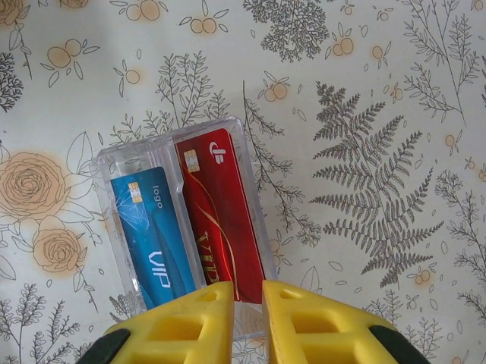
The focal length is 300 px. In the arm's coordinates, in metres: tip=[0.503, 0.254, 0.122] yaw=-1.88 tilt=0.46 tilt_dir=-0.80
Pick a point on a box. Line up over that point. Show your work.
Box: at (255, 220)
Where the gripper would land: (222, 249)
Offset right in the image ≈ 0.013 m
Offset up in the image ≈ 0.017 m
Image right, in the arm's axes = (cos(yaw), sin(yaw)) = (cos(-1.88), sin(-1.88)) = (-0.304, -0.953)
Image up, in the arm's axes = (-sin(yaw), cos(yaw)) = (0.953, -0.304)
Move = offset right · image right + offset up · image up = 0.013 · (-0.304, -0.953) + 0.017 · (0.953, -0.304) = (0.012, -0.018) m
Goal = tip + move = (0.503, 0.254) + (0.012, -0.018) = (0.515, 0.236) m
Distance to move = √(0.012² + (-0.018)²) = 0.022 m
Lined up to begin with (within 0.02 m)? 0.022 ≥ 0.02, so no
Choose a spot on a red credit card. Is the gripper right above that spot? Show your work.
Red credit card: at (217, 212)
Where the gripper would land: (222, 249)
Offset right in the image ≈ -0.003 m
Offset up in the image ≈ 0.019 m
Image right, in the arm's axes = (cos(yaw), sin(yaw)) = (cos(-1.88), sin(-1.88)) = (-0.304, -0.953)
Image up, in the arm's axes = (-sin(yaw), cos(yaw)) = (0.953, -0.304)
Move = offset right · image right + offset up · image up = -0.003 · (-0.304, -0.953) + 0.019 · (0.953, -0.304) = (0.019, -0.003) m
Goal = tip + move = (0.503, 0.254) + (0.019, -0.003) = (0.522, 0.251) m
Distance to move = √(0.019² + (-0.003)²) = 0.019 m
Lined up (within 0.02 m)? 0.019 < 0.02, so yes
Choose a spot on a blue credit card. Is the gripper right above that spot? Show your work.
Blue credit card: at (152, 235)
Where the gripper would land: (222, 249)
Offset right in the image ≈ -0.036 m
Offset up in the image ≈ 0.006 m
Image right, in the arm's axes = (cos(yaw), sin(yaw)) = (cos(-1.88), sin(-1.88)) = (-0.304, -0.953)
Image up, in the arm's axes = (-sin(yaw), cos(yaw)) = (0.953, -0.304)
Move = offset right · image right + offset up · image up = -0.036 · (-0.304, -0.953) + 0.006 · (0.953, -0.304) = (0.017, 0.032) m
Goal = tip + move = (0.503, 0.254) + (0.017, 0.032) = (0.520, 0.286) m
Distance to move = √(0.017² + 0.032²) = 0.036 m
Lined up (within 0.02 m)? 0.036 ≥ 0.02, so no
